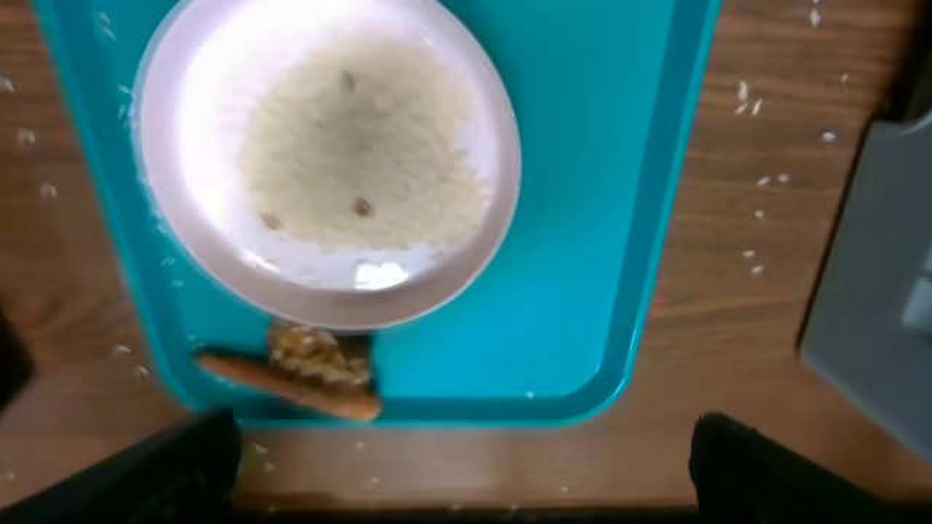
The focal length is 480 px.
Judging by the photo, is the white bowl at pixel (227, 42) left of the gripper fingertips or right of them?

left

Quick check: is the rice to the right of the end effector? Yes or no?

No

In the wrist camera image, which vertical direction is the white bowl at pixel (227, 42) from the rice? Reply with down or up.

up

